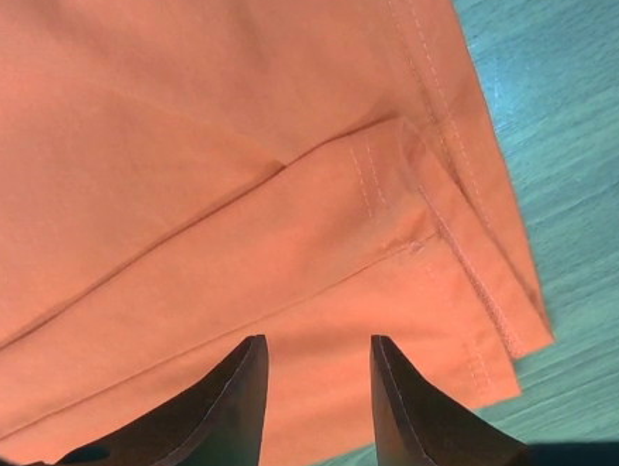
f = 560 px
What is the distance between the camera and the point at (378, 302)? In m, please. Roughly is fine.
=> approx. 0.22 metres
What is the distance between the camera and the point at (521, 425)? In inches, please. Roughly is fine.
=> approx. 10 inches
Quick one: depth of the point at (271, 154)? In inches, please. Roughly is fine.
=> approx. 8 inches
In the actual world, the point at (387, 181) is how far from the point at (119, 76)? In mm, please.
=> approx. 93 millimetres
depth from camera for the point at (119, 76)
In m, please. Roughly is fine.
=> approx. 0.18 metres
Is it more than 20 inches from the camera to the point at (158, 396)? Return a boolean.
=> false
